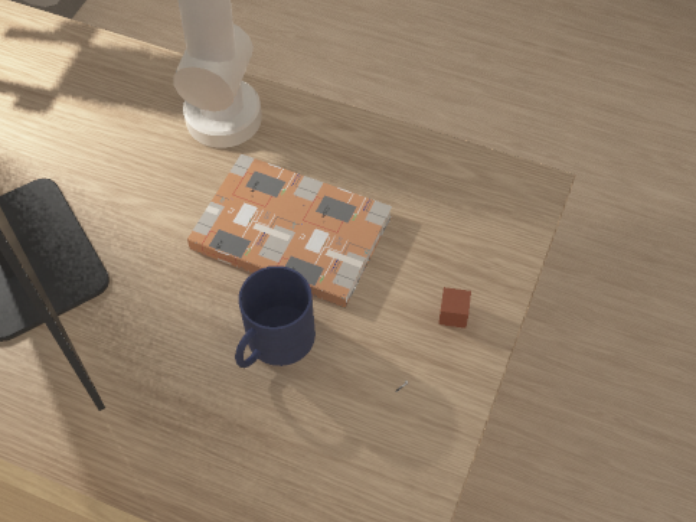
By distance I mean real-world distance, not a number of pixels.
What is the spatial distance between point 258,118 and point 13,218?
371 mm

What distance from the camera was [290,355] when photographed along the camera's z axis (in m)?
1.153

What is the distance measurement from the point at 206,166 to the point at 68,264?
9.52 inches

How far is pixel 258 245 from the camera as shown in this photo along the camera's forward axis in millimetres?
1240

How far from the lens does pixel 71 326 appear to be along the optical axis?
1207mm

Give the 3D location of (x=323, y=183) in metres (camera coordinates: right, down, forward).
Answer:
(-0.034, -0.107, 1.294)

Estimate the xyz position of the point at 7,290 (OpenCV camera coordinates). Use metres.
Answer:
(-0.448, 0.039, 1.225)

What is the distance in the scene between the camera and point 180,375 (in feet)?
3.829

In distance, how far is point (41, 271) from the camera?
124.0 centimetres

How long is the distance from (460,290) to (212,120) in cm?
44.4

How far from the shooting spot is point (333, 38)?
91.90 inches

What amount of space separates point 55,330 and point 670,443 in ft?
4.173

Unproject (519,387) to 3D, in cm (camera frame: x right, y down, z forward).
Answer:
(33.8, 24.8, 182.1)

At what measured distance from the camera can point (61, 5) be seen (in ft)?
7.598

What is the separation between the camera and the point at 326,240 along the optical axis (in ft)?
4.080

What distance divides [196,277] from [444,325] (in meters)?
0.336

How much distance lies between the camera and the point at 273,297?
3.917 feet
